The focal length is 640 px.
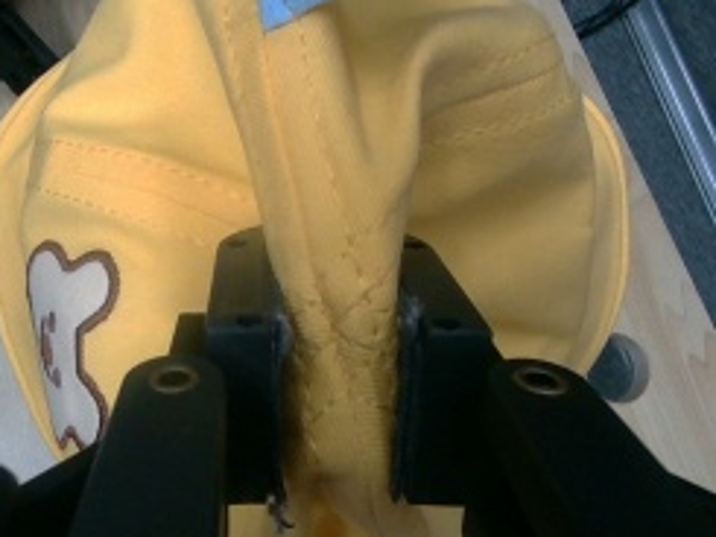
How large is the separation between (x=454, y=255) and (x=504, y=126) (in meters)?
0.031

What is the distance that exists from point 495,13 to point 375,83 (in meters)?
0.037

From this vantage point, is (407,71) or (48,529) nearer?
(48,529)

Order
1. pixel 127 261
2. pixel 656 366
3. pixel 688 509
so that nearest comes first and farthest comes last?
1. pixel 688 509
2. pixel 127 261
3. pixel 656 366

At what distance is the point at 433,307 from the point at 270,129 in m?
0.031

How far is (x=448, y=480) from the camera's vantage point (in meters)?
0.087

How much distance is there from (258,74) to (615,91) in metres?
1.335

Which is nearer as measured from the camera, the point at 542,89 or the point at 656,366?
the point at 542,89

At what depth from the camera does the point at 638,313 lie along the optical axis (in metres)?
0.502

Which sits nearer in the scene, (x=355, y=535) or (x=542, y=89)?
(x=355, y=535)

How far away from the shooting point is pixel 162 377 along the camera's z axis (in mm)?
71

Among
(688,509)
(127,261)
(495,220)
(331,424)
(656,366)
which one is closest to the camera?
(688,509)

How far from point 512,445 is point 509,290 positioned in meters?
0.087

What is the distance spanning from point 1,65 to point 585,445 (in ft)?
1.307

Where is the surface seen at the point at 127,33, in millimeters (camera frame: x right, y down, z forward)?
(-45, -46, 117)

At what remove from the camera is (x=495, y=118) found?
0.124 meters

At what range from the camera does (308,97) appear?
0.081 meters

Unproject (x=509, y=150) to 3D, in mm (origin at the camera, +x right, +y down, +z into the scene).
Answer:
(29, -23, 130)

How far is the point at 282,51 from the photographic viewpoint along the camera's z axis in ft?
0.261

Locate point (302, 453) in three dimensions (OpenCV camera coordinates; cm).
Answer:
(-0.8, 2.6, 9.0)

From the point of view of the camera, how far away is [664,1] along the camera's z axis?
133.2cm

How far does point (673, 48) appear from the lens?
1.311 meters

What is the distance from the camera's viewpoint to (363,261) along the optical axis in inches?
3.35
